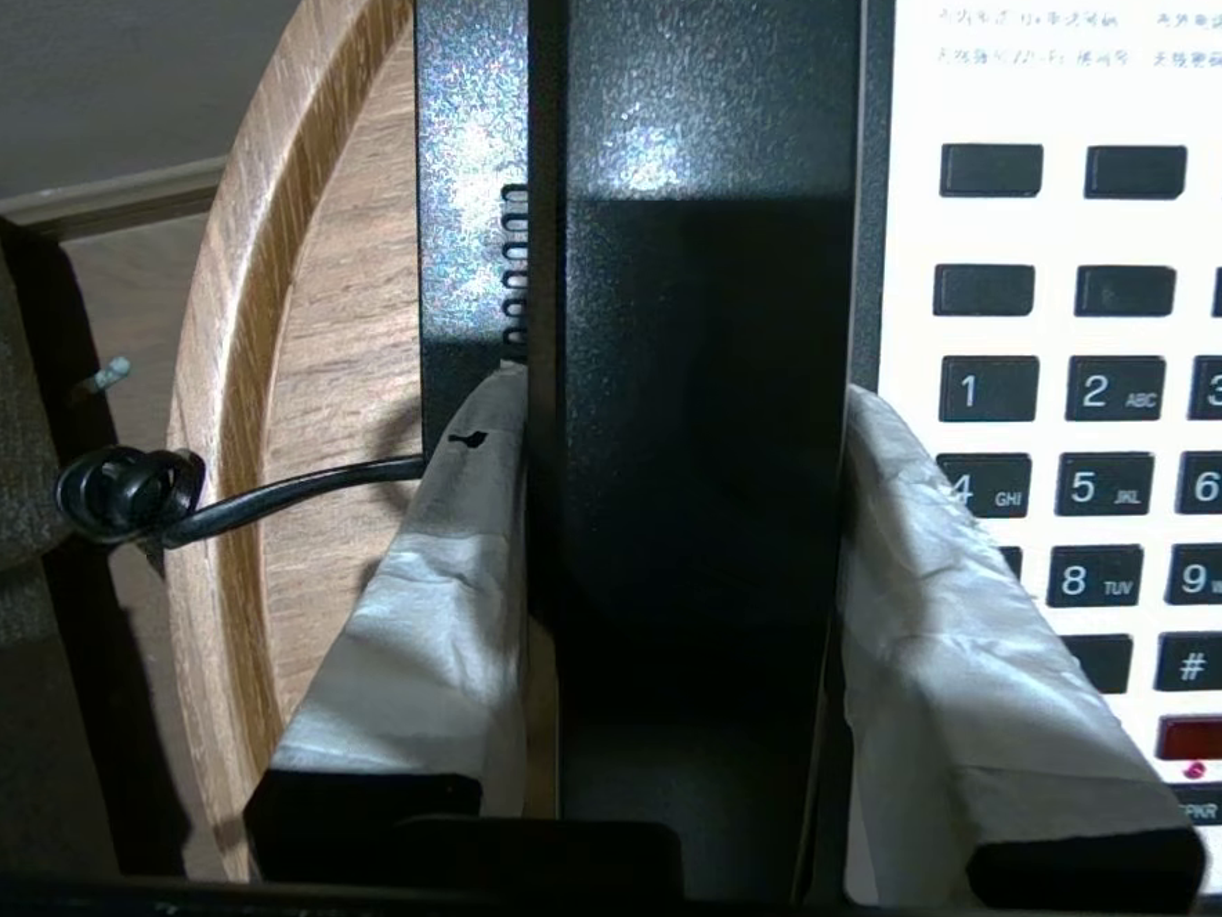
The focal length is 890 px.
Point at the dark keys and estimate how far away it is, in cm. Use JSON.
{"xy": [1101, 488], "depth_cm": 13.9}
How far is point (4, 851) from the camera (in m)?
0.537
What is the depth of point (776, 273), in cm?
10.1
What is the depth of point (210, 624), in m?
0.170
